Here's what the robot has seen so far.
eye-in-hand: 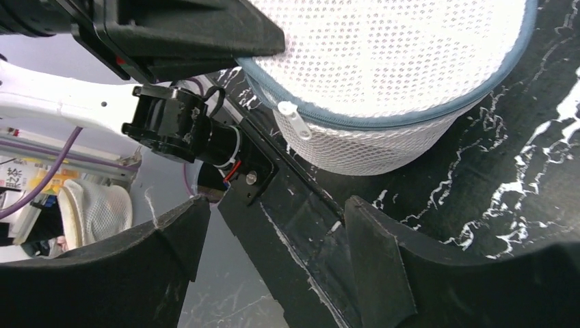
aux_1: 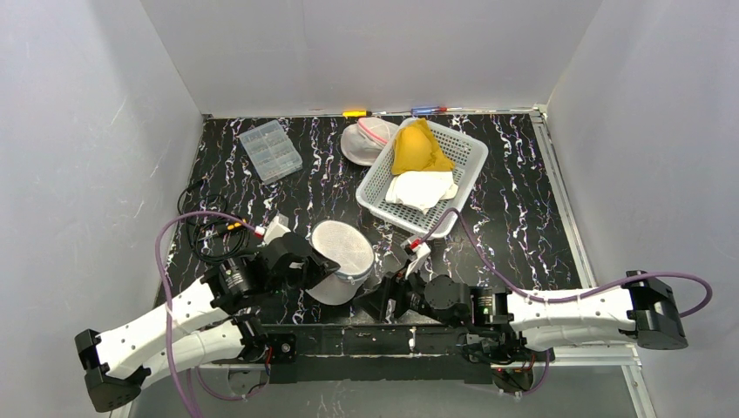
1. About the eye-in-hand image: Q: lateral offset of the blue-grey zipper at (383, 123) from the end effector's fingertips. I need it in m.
0.056 m to the right
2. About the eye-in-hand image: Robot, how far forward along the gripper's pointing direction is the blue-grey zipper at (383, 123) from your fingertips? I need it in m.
0.032 m
